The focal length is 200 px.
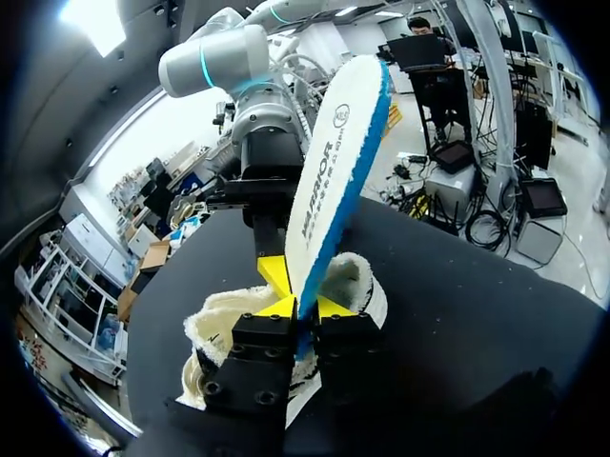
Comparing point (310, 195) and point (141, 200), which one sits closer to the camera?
point (310, 195)

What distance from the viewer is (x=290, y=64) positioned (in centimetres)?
112.9

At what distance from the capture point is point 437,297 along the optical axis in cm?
14.7

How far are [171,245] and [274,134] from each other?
4.571 ft

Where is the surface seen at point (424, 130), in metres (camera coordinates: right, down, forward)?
(0.915, -0.721, 1.256)

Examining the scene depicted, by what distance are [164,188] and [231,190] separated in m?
3.237

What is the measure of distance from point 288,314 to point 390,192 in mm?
1396

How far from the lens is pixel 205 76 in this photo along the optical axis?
0.603ft

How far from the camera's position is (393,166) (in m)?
1.612

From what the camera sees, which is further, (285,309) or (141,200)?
(141,200)

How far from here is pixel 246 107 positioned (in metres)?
0.226

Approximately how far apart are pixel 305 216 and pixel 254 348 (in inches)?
2.73

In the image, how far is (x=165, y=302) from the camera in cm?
36.0

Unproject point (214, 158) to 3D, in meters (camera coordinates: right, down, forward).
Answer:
(-0.531, -0.374, 1.035)

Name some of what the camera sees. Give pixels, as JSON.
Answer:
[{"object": "shoe", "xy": [230, 329]}, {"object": "insole", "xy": [334, 161]}]

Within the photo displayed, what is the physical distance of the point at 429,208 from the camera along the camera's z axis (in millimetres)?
934

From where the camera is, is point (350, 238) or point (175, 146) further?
point (175, 146)

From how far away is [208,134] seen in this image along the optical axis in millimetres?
3804
